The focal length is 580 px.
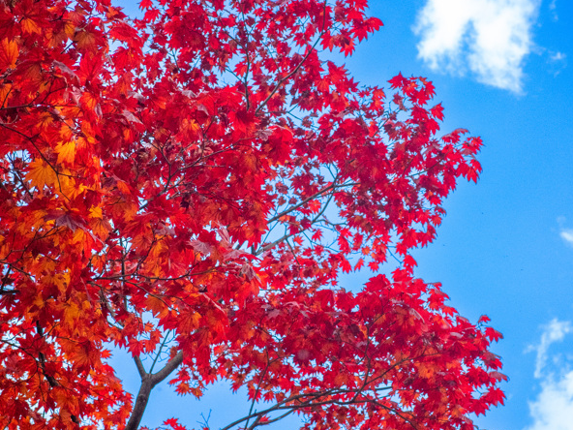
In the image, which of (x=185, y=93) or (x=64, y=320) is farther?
(x=185, y=93)

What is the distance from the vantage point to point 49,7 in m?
4.60

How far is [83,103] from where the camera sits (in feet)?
12.6

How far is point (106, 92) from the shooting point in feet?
16.4

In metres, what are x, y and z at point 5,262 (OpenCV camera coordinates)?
(-1.85, 0.32, 3.97)

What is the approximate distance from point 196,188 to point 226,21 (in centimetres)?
535

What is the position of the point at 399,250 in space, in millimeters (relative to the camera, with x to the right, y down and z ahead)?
(1747, 548, 8828)

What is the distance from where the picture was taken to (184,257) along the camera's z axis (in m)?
4.02

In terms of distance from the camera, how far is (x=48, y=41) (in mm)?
4084

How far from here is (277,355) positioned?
20.8 ft

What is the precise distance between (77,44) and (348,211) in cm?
575

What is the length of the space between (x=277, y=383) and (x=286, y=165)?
3436 mm

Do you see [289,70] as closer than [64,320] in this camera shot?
No

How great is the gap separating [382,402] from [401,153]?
373cm

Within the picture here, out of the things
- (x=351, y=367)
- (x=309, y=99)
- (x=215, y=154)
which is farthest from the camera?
(x=309, y=99)

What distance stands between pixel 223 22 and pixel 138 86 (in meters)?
1.77

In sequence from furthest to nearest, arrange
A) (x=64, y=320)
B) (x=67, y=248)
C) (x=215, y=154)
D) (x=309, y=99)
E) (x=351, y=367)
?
(x=309, y=99) → (x=351, y=367) → (x=215, y=154) → (x=64, y=320) → (x=67, y=248)

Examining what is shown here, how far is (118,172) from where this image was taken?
5.32 m

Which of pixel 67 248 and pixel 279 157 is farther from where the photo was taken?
pixel 279 157

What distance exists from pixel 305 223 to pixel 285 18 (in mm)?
3303

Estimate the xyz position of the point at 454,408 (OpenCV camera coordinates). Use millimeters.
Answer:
(1909, 2192, 6381)

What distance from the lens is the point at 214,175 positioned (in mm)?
5400

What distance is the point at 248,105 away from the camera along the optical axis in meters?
8.90
